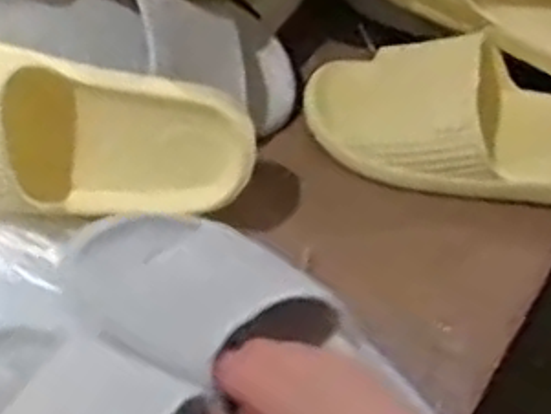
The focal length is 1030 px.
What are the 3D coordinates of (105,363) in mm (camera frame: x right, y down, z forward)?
(-92, 84, 554)

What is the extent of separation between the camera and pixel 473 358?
0.636 meters

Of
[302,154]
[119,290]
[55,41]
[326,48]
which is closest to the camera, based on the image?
[119,290]

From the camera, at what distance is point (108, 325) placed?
57.5 cm

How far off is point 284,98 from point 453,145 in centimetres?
13.7

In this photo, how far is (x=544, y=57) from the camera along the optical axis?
74.4 centimetres

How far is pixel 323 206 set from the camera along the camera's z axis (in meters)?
0.731

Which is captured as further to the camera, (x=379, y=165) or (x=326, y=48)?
(x=326, y=48)

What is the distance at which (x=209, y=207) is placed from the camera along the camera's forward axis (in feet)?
2.209

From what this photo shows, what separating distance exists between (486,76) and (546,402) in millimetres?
263

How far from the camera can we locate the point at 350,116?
0.733 metres

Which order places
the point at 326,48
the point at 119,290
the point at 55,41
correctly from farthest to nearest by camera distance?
the point at 326,48 > the point at 55,41 > the point at 119,290

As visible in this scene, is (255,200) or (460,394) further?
(255,200)

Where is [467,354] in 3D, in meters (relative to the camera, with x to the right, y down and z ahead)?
(0.117, 0.090, 0.640)

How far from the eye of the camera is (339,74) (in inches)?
29.69

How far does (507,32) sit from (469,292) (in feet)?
0.634

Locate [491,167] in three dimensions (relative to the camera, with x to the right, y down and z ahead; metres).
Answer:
(0.146, -0.027, 0.709)

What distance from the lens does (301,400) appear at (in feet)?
1.734

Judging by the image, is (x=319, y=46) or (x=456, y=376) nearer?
(x=456, y=376)

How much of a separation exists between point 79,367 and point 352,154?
26.7 centimetres

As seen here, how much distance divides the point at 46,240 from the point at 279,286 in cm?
17.2

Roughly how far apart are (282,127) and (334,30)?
11.7 cm

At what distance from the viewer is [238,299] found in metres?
0.564
